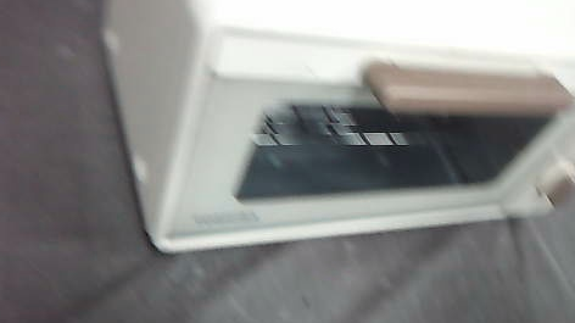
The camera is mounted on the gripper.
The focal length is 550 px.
- if the fingers only open to 0.5in, is the handle too wide for them? Write 1 for yes and 0 for no.
= 1
- In which direction, left or right, would the handle need to slide to be horizontally centred in this wrist-camera image?
= left
